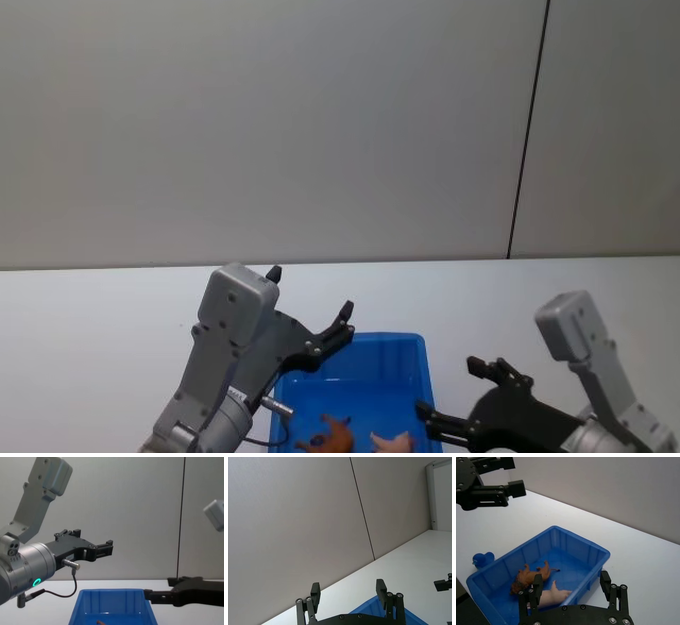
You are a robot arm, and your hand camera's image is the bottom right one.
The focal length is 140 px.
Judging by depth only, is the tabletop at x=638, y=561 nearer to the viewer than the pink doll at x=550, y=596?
No
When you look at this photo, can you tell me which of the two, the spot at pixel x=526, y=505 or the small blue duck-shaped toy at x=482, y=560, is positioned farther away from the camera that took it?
The spot at pixel x=526, y=505
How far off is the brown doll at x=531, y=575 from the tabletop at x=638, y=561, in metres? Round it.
Approx. 0.29 metres
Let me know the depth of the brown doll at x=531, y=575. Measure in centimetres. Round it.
Approx. 31 centimetres
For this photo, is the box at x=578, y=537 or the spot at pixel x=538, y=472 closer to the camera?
The box at x=578, y=537
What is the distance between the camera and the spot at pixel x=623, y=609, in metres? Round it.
Approx. 0.13 metres
